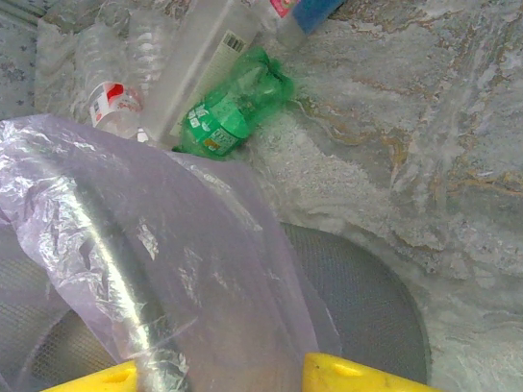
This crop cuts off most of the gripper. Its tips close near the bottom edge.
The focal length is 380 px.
Input: Along the hand's own axes, what displacement gets it to the green-labelled bottle at (254, 90)? Answer in a sentence.
Output: Along the gripper's own axes, the green-labelled bottle at (254, 90) is offset from the fingertips by 24 millimeters right, 41 millimeters up and 302 millimeters forward.
